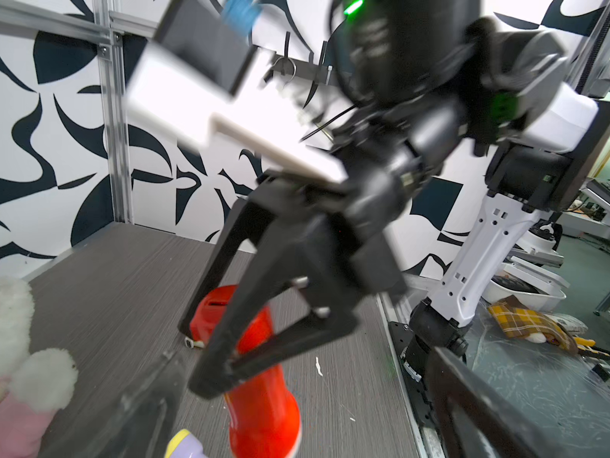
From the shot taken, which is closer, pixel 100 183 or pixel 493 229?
pixel 493 229

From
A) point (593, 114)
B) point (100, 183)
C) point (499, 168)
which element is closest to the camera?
point (593, 114)

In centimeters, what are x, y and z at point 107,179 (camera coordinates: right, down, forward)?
(-52.4, -12.4, 66.6)

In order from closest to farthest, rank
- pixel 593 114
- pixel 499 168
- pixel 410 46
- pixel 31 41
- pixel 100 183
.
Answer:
pixel 410 46 → pixel 593 114 → pixel 499 168 → pixel 31 41 → pixel 100 183

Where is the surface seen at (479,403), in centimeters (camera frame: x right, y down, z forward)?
(4.4, 4.2, 6.7)

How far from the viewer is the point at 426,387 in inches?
3.60

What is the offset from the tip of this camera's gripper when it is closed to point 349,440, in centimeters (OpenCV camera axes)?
(6.5, 24.1, 28.7)

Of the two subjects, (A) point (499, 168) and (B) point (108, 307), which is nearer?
(A) point (499, 168)

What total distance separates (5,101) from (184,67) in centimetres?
58.1

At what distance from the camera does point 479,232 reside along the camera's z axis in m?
0.399

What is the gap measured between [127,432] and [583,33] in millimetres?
905

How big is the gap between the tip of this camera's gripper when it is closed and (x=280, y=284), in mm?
31

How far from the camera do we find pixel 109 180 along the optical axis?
0.675m

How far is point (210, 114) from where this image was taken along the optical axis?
0.088 meters

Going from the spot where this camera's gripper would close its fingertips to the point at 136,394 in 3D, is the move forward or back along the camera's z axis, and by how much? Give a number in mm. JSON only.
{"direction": "back", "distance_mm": 25}

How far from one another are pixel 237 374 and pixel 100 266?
59.8 centimetres

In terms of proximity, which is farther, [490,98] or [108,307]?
[108,307]

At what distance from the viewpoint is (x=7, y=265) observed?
0.469m

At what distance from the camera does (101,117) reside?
60.4cm

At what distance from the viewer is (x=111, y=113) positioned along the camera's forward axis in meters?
0.610

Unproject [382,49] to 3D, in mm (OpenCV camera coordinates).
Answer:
(35, -77, 116)

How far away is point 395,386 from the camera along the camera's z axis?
47.8 cm

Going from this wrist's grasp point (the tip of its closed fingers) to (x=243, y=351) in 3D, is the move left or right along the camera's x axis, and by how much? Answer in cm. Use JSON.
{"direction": "left", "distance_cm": 2.8}

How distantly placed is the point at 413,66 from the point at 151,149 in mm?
734

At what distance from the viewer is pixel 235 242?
0.487 ft

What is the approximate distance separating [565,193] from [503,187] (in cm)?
6.4

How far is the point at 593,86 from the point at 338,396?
792 millimetres
